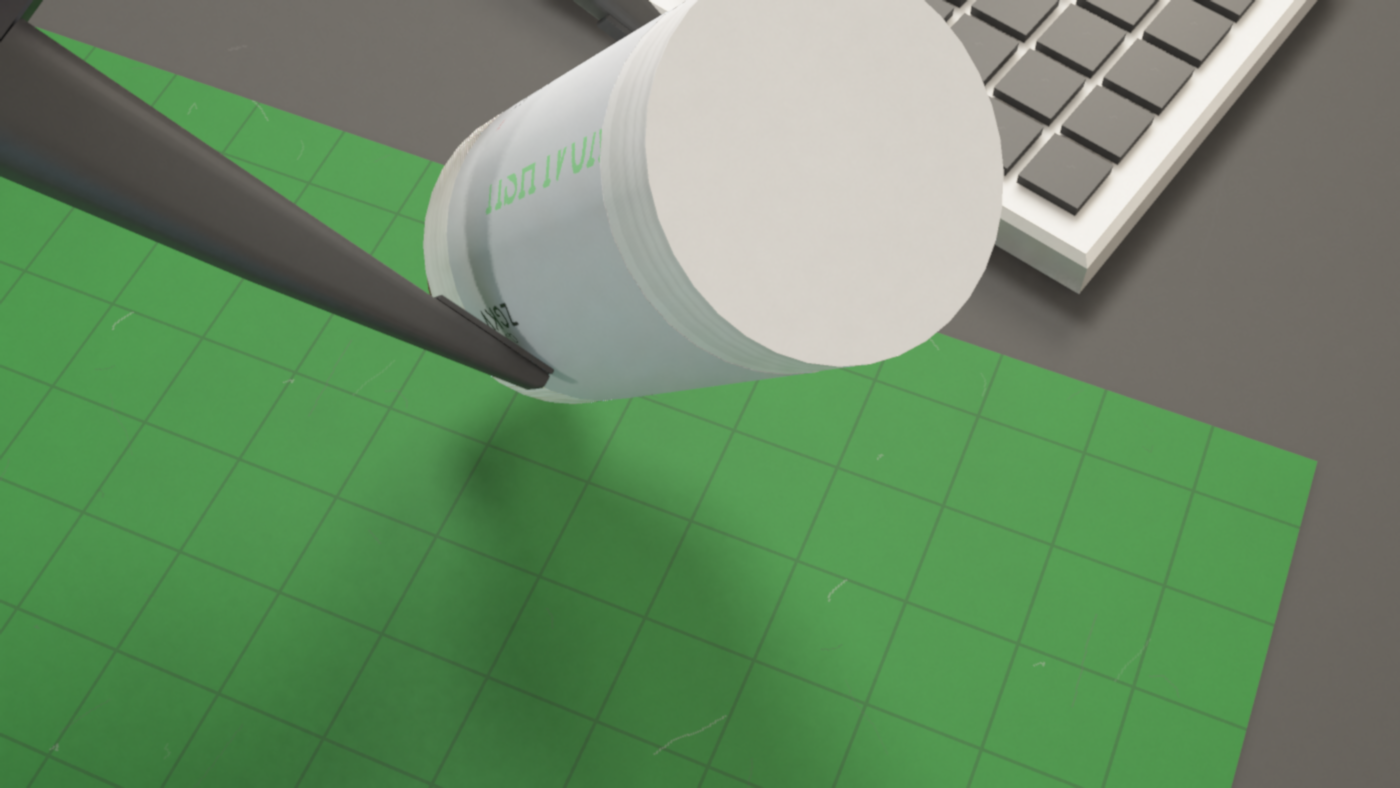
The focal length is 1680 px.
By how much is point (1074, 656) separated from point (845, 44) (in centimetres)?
16.0

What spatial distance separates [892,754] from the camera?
33.3cm

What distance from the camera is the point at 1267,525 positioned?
0.36 meters

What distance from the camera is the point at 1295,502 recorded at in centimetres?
36.2

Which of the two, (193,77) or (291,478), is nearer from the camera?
(291,478)

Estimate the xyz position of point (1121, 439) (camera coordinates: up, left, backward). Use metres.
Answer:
(-0.010, -0.093, -0.370)

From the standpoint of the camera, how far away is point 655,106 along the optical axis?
0.22 metres

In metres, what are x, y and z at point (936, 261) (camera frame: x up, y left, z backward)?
(0.019, -0.034, -0.241)

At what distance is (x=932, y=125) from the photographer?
0.793ft

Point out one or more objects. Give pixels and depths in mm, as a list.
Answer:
- bottle [728,199]: 226 mm

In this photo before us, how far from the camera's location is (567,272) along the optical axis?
0.829 ft

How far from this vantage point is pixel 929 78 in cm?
24.2

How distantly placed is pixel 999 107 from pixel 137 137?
0.22 meters

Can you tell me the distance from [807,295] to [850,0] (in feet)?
0.14

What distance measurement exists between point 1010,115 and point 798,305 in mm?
186

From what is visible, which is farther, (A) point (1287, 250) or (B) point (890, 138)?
(A) point (1287, 250)

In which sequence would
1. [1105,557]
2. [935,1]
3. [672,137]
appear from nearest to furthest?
1. [672,137]
2. [1105,557]
3. [935,1]

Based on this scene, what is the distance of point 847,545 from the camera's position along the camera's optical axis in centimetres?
35.7
